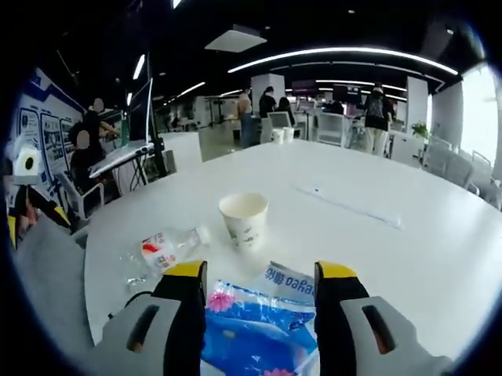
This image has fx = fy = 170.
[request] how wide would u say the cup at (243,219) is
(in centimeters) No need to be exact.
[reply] roughly 6 centimeters
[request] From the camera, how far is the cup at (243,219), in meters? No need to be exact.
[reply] Roughly 0.22 meters.
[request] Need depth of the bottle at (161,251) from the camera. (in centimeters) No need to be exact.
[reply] I'd estimate 20 centimeters.
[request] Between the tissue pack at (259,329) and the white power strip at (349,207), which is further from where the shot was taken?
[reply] The white power strip.
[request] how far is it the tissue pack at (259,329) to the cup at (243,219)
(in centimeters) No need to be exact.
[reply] That's roughly 14 centimeters.
